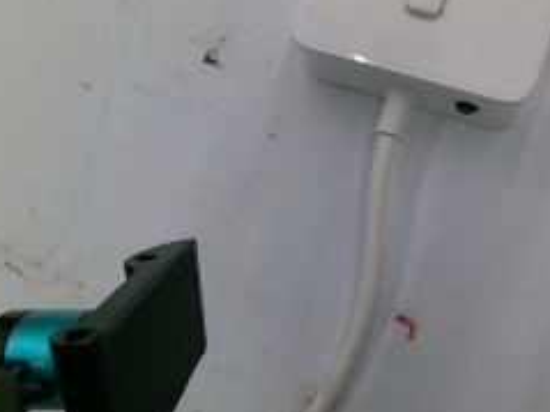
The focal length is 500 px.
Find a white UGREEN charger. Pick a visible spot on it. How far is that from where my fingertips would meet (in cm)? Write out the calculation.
Where the fingertips would meet: pixel (388, 295), depth ≈ 11.4 cm
White UGREEN charger: pixel (447, 42), depth ≈ 16.6 cm
Ahead = object depth − fingertip depth = 16.6 − 11.4 = 5.2 cm
Right of the fingertips ≈ 2.5 cm
Down from the fingertips ≈ -8.1 cm
Straight-line distance = √(ahead² + right² + down²) = √(5.2² + 2.5² + (-8.1)²) = 9.9 cm
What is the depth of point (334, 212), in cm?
20.0
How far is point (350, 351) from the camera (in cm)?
19.4
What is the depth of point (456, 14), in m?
0.166
